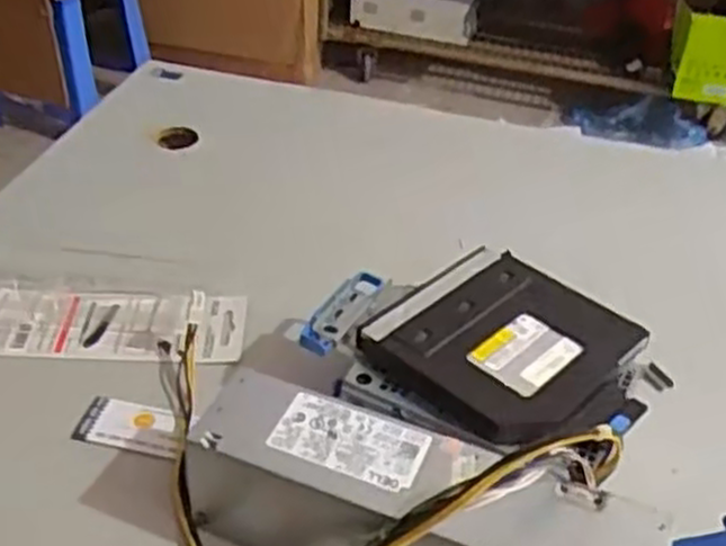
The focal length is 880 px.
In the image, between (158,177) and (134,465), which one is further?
(158,177)

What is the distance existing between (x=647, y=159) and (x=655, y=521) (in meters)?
0.540

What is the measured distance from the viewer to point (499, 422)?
19.35 inches

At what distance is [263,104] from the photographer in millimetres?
1000

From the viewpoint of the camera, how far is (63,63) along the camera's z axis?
2.687 meters

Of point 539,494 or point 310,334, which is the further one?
point 310,334

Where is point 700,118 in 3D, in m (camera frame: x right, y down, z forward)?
(0.967, -0.442, 2.562)

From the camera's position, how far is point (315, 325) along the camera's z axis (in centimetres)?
54.9

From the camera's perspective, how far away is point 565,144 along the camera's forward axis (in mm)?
902

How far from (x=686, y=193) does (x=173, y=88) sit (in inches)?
22.35

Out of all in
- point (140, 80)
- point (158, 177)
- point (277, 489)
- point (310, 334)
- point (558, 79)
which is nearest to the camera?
point (277, 489)

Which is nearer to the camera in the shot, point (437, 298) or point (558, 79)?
point (437, 298)

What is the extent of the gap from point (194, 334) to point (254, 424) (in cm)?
15.5

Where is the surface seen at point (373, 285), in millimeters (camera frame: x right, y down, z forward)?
(7, 9, 598)

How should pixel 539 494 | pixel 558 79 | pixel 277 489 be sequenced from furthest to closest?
pixel 558 79 → pixel 277 489 → pixel 539 494

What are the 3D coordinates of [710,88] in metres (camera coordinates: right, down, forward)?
(0.948, -0.503, 2.442)

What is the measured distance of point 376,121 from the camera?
0.895 m

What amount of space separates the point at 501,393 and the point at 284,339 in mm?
182

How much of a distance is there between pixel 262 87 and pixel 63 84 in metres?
1.884

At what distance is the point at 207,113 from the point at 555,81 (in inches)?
76.28

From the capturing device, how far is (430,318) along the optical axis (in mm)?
558

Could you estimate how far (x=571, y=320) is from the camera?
1.852ft

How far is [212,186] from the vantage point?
88.8 centimetres
